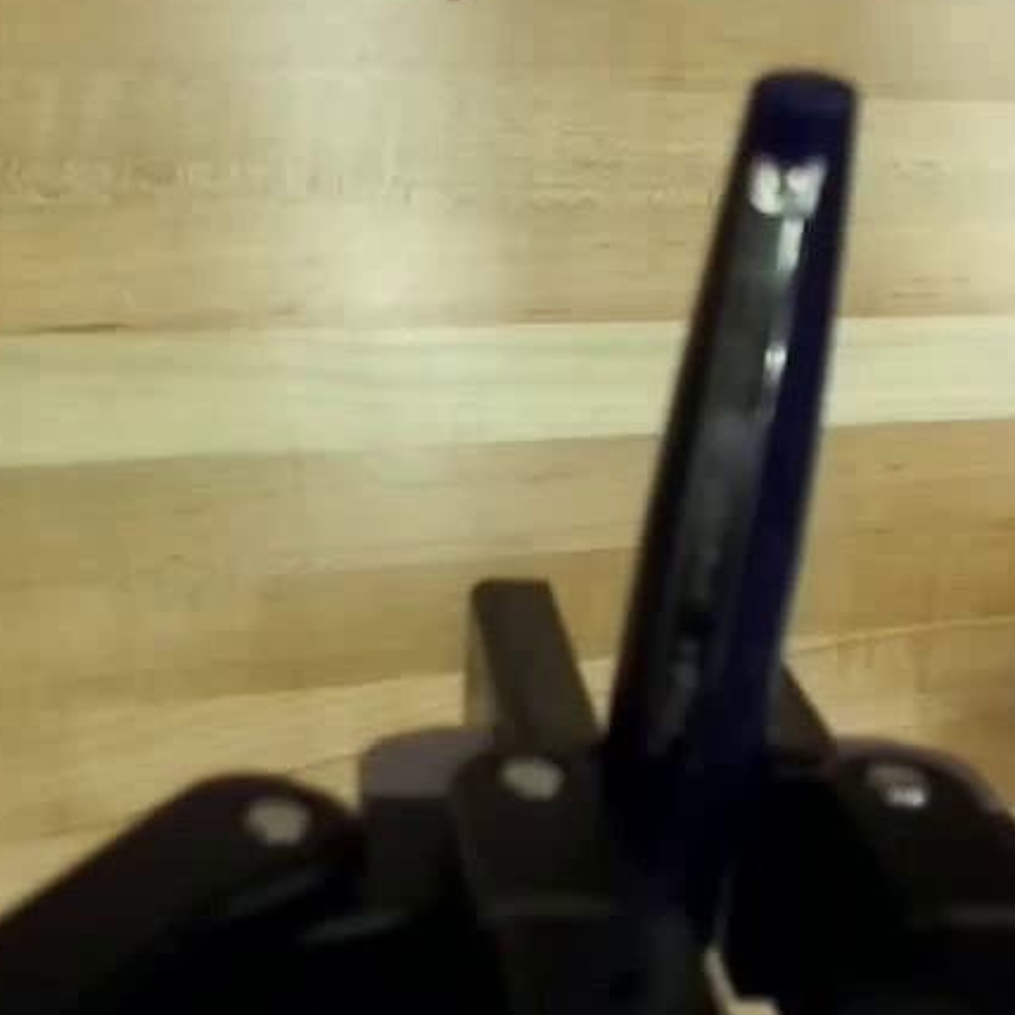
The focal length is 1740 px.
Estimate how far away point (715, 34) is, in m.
0.397
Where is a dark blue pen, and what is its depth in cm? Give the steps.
Pixel: (736, 399)
Edge pixels: (655, 479), (806, 506)
Size in the image = √((806 − 655)² + (506 − 479)²) = 153 px
Real size ≈ 1.1 cm
Distance from the camera = focal length × real size / size in the image = 1740 × 1.1 / 153 = 12.5 cm
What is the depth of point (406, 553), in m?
0.386
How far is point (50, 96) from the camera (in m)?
0.344
